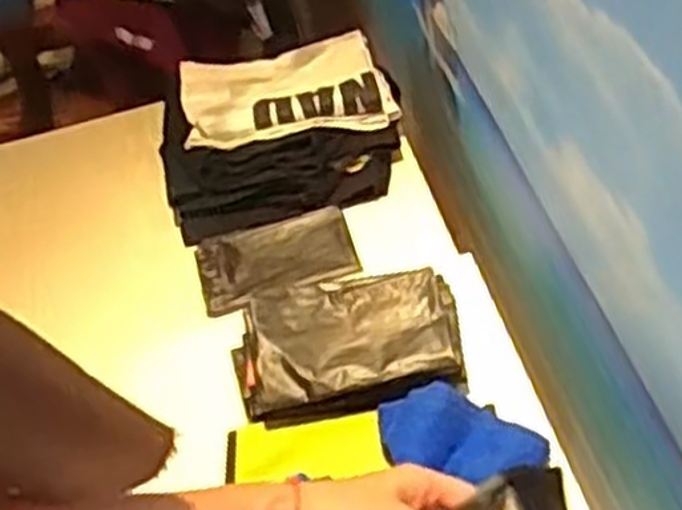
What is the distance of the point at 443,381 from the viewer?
27.92 inches

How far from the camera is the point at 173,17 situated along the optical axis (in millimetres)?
1184

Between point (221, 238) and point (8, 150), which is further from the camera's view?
point (8, 150)

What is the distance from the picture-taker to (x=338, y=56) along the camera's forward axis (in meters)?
0.962

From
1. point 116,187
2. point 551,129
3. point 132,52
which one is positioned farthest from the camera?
point 132,52

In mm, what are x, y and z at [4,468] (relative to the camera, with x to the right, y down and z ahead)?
(-121, 77, 379)

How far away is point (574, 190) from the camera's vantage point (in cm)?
66.5

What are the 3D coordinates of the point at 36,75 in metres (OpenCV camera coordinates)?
(-0.392, -0.234, 1.301)

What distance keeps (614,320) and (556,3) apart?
22.2cm

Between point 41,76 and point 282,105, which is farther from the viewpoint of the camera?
point 41,76

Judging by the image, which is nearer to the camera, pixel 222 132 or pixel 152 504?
pixel 152 504

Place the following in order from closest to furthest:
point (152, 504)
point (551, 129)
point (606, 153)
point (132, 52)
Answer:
point (152, 504) → point (606, 153) → point (551, 129) → point (132, 52)

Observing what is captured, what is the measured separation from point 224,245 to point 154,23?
393 mm

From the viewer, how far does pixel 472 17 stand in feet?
2.622

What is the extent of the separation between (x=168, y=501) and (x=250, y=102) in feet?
1.692

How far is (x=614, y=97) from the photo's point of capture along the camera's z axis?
55.3 centimetres

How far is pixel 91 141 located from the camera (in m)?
1.033

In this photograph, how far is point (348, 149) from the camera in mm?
928

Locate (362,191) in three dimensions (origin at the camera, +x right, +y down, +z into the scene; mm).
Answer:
(20, -60, 931)

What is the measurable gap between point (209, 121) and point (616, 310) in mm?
453

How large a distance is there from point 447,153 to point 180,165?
256 millimetres

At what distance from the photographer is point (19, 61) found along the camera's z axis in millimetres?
1303

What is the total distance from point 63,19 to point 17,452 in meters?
0.949
